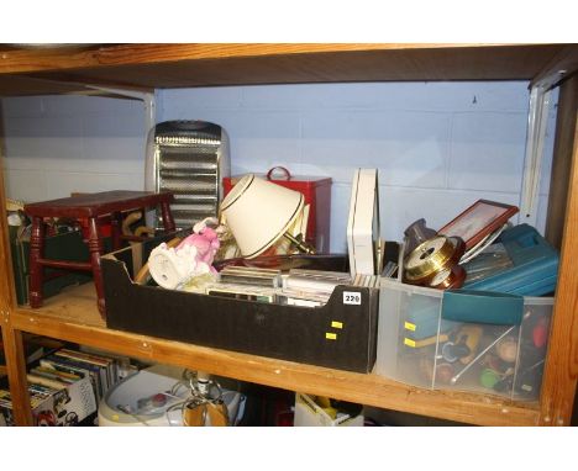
The camera depth at the clear plastic storage box @ (463, 339) is 1.18 m.
Measured from the camera, the red box @ (311, 197) is 1.60 m away.
From the look of it, the cardboard box @ (242, 319) is 1.30 m from the camera.
The real-world length of the wooden shelf @ (263, 369) comes to approximately 1.09 m.
